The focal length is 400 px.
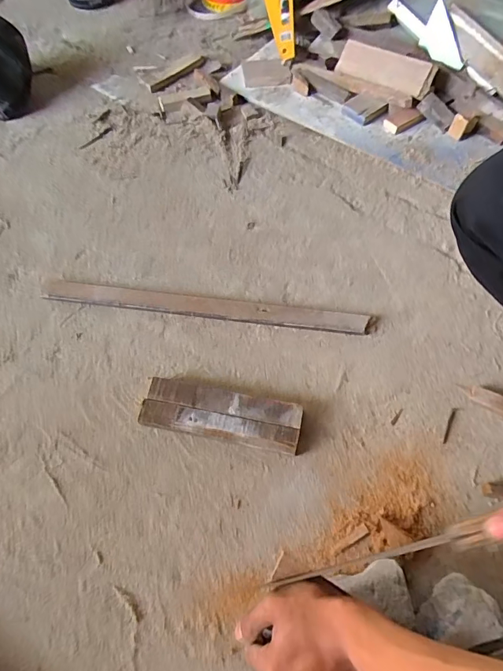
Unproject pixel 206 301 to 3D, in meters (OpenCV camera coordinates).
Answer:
(-0.068, -0.052, 0.594)

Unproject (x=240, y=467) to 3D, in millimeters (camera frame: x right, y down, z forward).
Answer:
(-14, 167, 499)

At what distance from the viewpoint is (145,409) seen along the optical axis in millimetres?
510

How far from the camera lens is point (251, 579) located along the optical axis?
444 millimetres

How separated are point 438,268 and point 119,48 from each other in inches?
33.93

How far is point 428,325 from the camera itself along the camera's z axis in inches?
22.75

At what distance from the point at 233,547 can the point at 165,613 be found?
3.82 inches

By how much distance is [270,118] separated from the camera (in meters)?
0.778

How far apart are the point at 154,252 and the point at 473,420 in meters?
0.530

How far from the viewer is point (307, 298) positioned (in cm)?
60.4

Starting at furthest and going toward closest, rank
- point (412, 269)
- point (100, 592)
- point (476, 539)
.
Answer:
1. point (412, 269)
2. point (100, 592)
3. point (476, 539)

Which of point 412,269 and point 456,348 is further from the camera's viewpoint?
point 412,269

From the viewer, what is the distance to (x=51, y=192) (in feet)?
2.287

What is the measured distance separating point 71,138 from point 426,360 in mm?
768

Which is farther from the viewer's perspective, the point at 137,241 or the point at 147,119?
the point at 147,119

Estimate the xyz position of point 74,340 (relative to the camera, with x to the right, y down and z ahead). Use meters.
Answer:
(-0.260, 0.008, 0.580)

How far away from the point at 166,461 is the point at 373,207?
0.528m

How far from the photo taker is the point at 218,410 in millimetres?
511

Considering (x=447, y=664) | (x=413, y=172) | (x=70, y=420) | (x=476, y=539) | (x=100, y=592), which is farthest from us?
(x=413, y=172)

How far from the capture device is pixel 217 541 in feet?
1.522

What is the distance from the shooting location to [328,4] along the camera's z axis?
31.04 inches

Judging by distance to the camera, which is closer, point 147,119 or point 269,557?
point 269,557

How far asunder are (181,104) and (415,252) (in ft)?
1.761
